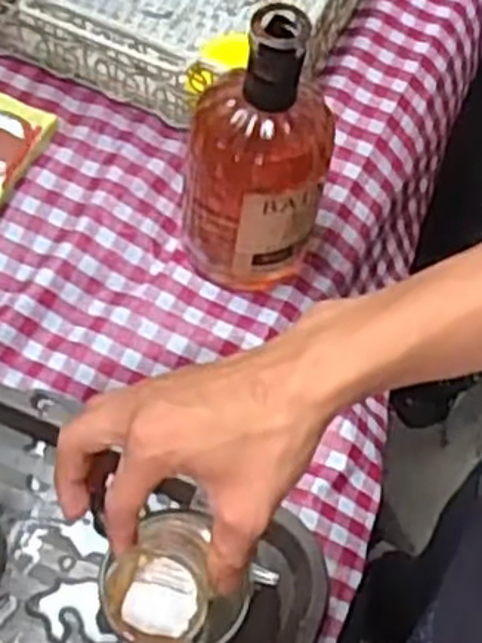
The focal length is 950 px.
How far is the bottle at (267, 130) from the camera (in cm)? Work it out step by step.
Edge pixels: (278, 2), (242, 290)
Real span ≈ 18.6 cm
Span in pixels = √((278 − 242)² + (290 − 2)²) = 290 px
Distance from the camera = focal length × real span ÷ span in pixels = 950 × 18.6 ÷ 290 = 60.9 cm
